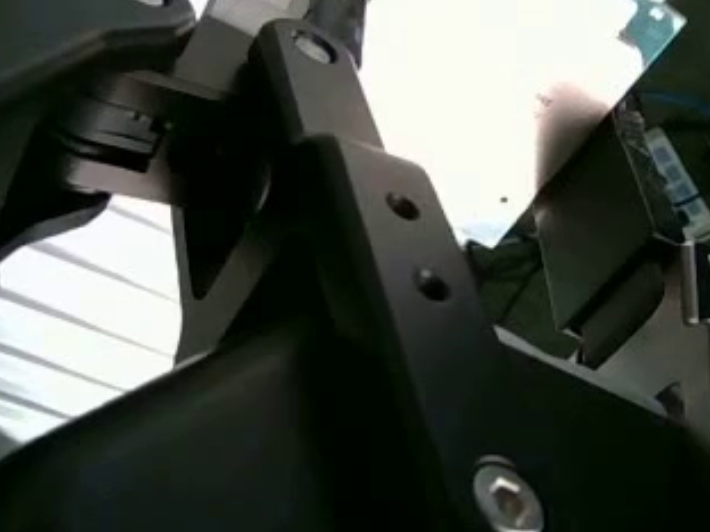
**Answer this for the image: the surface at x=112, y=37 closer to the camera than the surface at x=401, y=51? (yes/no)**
yes

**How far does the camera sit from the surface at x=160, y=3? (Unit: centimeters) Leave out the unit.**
10.7

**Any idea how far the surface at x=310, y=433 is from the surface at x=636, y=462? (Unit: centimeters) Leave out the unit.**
3.6

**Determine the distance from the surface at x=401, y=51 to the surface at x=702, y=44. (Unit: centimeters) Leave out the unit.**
119.3

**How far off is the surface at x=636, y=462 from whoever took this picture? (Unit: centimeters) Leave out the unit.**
9.1

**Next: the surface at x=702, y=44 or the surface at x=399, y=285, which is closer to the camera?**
surface at x=399, y=285

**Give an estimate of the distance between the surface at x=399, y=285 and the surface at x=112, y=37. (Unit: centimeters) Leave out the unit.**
4.3

